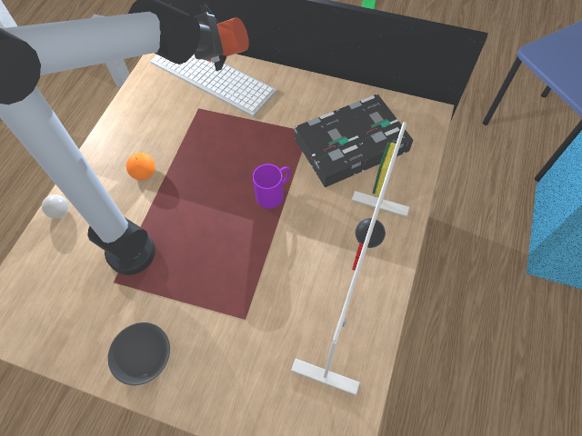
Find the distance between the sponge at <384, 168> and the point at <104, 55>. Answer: approx. 1.9ft
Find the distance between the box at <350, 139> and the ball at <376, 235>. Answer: approx. 1.4ft
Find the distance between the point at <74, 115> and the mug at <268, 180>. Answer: approx. 5.2ft
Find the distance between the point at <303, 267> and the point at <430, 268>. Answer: approx. 3.1ft
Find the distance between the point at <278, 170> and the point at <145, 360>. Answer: approx. 1.9ft
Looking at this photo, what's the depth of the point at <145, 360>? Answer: approx. 3.7ft
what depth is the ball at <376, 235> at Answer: approx. 3.3ft
